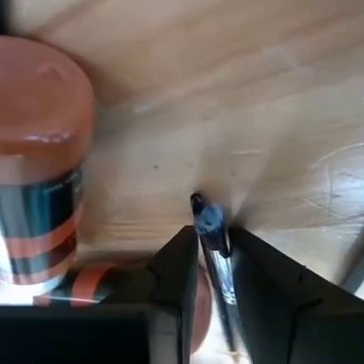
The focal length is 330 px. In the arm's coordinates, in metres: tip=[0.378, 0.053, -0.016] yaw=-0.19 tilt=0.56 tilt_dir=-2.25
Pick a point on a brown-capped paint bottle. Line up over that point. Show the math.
Brown-capped paint bottle: pixel (12, 151)
Where the gripper would land: (215, 239)
Offset right in the picture ≈ -0.037 m
Offset up in the picture ≈ 0.053 m
Picture right, in the arm's axes = (cos(yaw), sin(yaw)) = (cos(-0.19), sin(-0.19)) = (0.982, -0.189)
Picture up, in the arm's axes = (-sin(yaw), cos(yaw)) = (0.189, 0.982)
Move = offset right × picture right + offset up × picture up = -0.037 × (0.982, -0.189) + 0.053 × (0.189, 0.982) = (-0.026, 0.059) m
New position = tip + move = (0.378, 0.053) + (-0.026, 0.059) = (0.352, 0.112) m
Distance to move = √((-0.026)² + 0.059²) = 0.064 m
Lined up before moving (within 0.02 m)? 0.064 ≥ 0.02, so no
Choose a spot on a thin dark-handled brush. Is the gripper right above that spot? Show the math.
Thin dark-handled brush: pixel (213, 235)
Where the gripper would land: (215, 239)
Offset right in the picture ≈ -0.001 m
Offset up in the picture ≈ 0.005 m
Picture right, in the arm's axes = (cos(yaw), sin(yaw)) = (cos(-0.19), sin(-0.19)) = (0.982, -0.189)
Picture up, in the arm's axes = (-sin(yaw), cos(yaw)) = (0.189, 0.982)
Move = offset right × picture right + offset up × picture up = -0.001 × (0.982, -0.189) + 0.005 × (0.189, 0.982) = (0.000, 0.005) m
New position = tip + move = (0.378, 0.053) + (0.000, 0.005) = (0.378, 0.058) m
Distance to move = √(0.000² + 0.005²) = 0.005 m
Lined up (within 0.02 m)? 0.005 < 0.02, so yes
